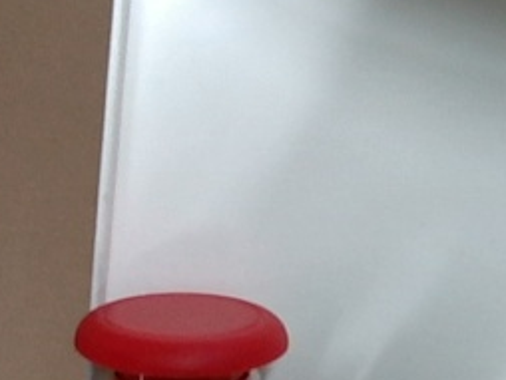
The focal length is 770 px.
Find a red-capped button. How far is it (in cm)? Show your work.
Location: (200, 341)
Opposite edges: (76, 344), (287, 344)
Span in the image = 287 - 76 = 211 px
Physical span ≈ 4.1 cm
Distance = focal length × physical span / span in the image = 770 × 4.1 / 211 = 15.0 cm
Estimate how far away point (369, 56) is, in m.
0.203
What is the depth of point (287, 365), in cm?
21.7
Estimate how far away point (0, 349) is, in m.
0.319
